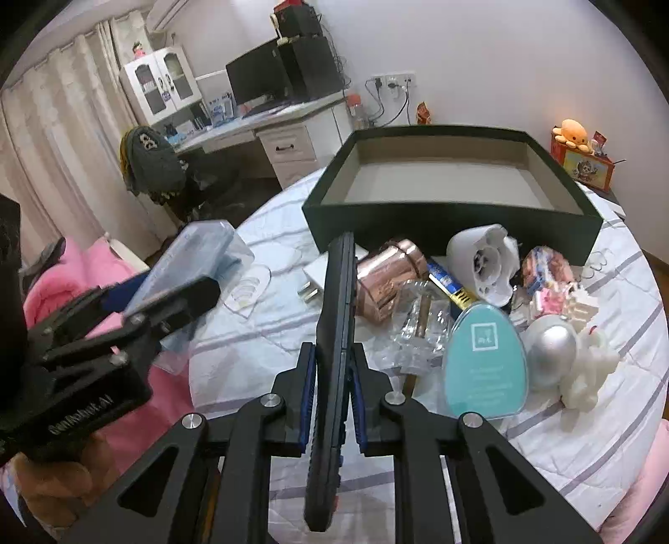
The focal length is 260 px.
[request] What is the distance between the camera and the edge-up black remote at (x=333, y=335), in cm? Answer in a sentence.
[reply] The edge-up black remote at (x=333, y=335) is at a depth of 10.1 cm.
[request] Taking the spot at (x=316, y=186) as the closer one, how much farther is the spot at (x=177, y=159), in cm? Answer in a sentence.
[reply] The spot at (x=177, y=159) is more remote from the camera than the spot at (x=316, y=186) by 106.6 cm.
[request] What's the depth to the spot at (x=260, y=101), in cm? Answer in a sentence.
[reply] The camera is separated from the spot at (x=260, y=101) by 143.3 cm.
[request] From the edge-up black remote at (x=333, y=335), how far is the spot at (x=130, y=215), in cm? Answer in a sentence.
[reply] The segment joining the edge-up black remote at (x=333, y=335) and the spot at (x=130, y=215) has a length of 249.1 cm.
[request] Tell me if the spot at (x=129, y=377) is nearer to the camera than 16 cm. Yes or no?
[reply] yes
